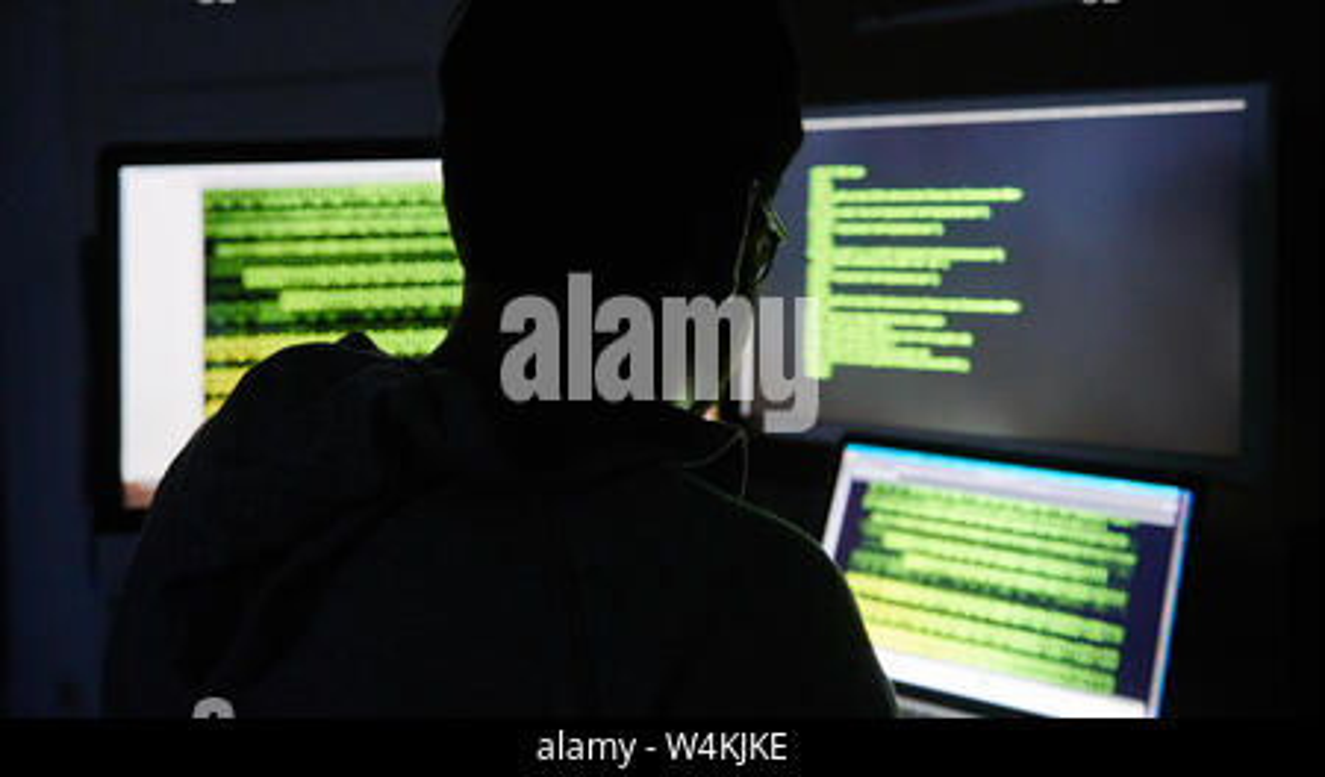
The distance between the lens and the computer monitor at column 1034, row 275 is 151.4 centimeters.
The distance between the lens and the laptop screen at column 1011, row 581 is 142.2 centimeters.
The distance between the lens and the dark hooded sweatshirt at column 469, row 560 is 97.8 centimeters.
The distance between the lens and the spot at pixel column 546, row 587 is 97.1 centimeters.
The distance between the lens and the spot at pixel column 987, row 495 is 145.5 centimeters.
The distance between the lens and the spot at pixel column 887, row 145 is 158.5 centimeters.
